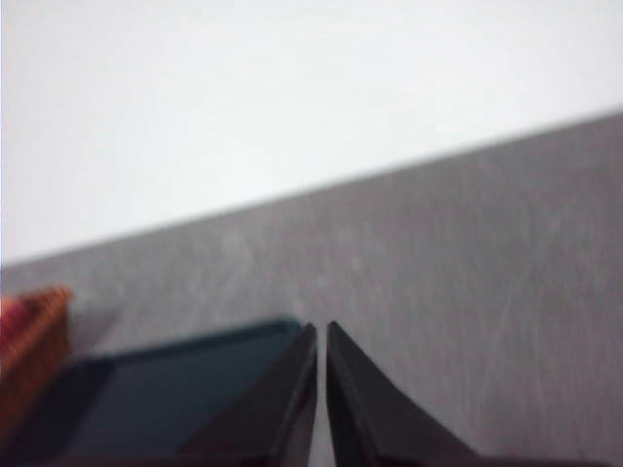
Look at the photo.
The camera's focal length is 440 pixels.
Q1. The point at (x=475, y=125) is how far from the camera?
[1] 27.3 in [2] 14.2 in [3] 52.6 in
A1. [1]

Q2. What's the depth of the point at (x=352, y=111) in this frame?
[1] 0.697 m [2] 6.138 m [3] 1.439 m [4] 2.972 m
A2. [1]

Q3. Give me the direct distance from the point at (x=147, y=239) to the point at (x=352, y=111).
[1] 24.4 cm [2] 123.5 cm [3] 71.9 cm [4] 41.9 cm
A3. [4]

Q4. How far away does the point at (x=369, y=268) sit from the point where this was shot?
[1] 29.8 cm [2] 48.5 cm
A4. [2]

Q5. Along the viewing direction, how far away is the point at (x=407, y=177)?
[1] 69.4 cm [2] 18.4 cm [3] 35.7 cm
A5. [1]

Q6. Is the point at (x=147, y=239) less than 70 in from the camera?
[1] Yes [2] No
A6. [1]

